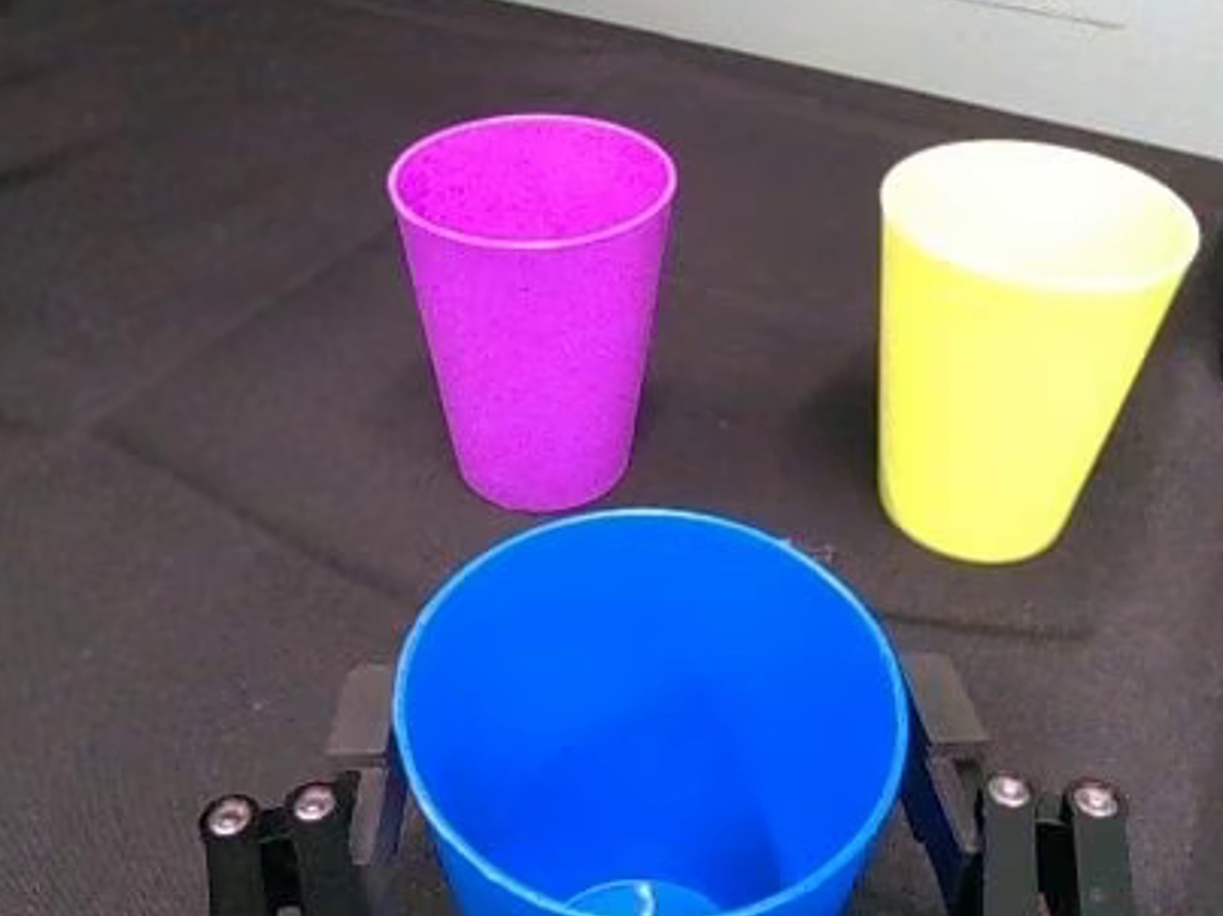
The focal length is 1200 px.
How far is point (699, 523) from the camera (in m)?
0.173
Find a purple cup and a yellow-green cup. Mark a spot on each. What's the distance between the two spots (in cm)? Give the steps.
Purple cup: at (532, 216), depth: about 30.3 cm
Yellow-green cup: at (975, 423), depth: about 25.2 cm
Offset in the image plane: about 10.7 cm
Depth offset = 30.3 - 25.2 = 5.1 cm
Straight-line distance = sqrt(offset in the image plane^2 + depth offset^2) = sqrt(10.7^2 + 5.1^2) = 11.9 cm
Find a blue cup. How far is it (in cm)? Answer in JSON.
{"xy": [653, 705], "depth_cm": 18.5}
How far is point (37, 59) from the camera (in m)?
0.551
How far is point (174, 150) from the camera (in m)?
0.468
